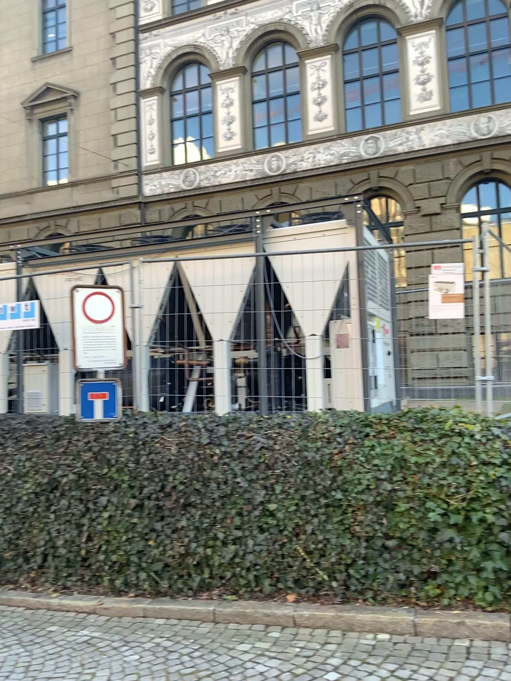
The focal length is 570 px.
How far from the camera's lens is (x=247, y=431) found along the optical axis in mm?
4711

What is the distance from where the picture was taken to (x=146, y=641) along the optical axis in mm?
3873

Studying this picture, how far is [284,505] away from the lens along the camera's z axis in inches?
171

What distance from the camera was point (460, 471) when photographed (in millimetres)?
3918

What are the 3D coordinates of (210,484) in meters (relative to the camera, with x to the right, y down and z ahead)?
(-0.36, 1.24, 4.64)

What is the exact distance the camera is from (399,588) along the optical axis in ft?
13.1

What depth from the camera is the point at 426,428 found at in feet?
13.7

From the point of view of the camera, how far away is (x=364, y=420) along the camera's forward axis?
175 inches

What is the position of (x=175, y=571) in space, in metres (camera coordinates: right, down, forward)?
(-0.65, 1.97, 4.66)

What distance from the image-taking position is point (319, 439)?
4.43 metres

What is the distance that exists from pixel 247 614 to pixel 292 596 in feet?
1.23

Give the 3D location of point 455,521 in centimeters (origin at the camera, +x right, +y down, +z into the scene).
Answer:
(137, 128, 385)

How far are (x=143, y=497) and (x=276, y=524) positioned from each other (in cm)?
123

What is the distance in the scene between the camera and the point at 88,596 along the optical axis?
15.5 feet

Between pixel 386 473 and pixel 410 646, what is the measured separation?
3.63 feet

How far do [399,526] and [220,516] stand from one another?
141 centimetres
